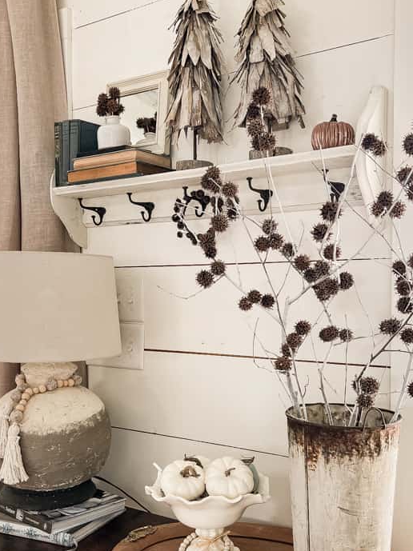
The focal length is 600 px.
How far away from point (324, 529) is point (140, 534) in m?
0.49

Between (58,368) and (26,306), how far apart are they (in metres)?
0.24

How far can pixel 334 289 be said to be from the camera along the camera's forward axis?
38.8 inches

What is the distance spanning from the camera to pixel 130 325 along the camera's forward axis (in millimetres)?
1672

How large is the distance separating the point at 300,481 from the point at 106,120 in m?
1.00

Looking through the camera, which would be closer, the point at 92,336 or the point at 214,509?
the point at 214,509

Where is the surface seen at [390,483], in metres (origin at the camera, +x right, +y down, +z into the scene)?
(0.32, 0.36, 1.01)

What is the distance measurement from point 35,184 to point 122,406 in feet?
2.24

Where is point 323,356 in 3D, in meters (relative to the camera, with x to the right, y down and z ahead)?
(0.26, 0.18, 1.32)

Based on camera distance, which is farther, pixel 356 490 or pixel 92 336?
pixel 92 336

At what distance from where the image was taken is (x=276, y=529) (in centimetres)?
132

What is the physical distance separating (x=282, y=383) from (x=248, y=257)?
1.07 ft

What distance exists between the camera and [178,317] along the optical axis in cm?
157

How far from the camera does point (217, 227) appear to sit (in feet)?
3.51

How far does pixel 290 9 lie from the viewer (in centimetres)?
140

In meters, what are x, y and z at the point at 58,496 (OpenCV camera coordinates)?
(-0.36, 0.53, 1.41)

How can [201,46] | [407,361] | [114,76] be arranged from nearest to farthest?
[407,361] < [201,46] < [114,76]

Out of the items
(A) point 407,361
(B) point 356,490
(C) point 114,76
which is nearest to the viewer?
(B) point 356,490

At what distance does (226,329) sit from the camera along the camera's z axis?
4.84 feet

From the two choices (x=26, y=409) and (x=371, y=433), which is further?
(x=26, y=409)

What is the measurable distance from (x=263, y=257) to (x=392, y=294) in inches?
12.6

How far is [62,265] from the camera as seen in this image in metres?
1.37

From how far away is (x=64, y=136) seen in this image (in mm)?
1621
